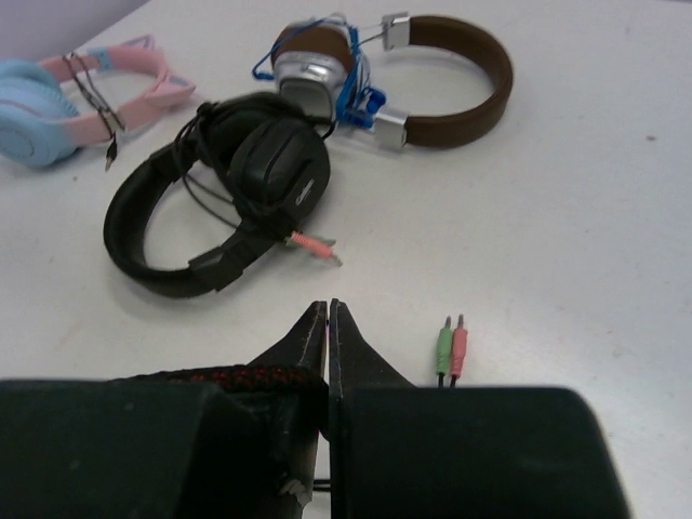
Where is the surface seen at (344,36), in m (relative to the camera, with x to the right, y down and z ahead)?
(-0.002, -0.209, 0.383)

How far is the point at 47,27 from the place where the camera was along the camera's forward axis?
584 mm

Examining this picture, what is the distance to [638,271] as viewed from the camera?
0.28m

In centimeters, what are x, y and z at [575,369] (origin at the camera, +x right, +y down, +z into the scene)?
(13.5, 6.1, 24.7)

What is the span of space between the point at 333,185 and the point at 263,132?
8.5 cm

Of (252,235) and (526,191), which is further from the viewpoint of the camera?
(526,191)

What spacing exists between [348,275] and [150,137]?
0.29m

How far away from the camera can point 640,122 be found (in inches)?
13.68

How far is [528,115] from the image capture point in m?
0.37

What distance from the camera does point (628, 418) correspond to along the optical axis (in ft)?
0.75

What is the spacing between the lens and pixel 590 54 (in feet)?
1.34

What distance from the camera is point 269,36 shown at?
20.76 inches

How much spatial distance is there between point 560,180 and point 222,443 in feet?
1.15

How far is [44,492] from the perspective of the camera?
1.11 inches

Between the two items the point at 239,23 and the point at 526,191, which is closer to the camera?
the point at 526,191

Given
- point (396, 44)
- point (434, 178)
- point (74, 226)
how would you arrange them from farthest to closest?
point (396, 44)
point (74, 226)
point (434, 178)

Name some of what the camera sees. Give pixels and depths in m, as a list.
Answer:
- white tabletop [584, 249]: 0.291 m

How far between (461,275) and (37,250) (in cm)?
36.9
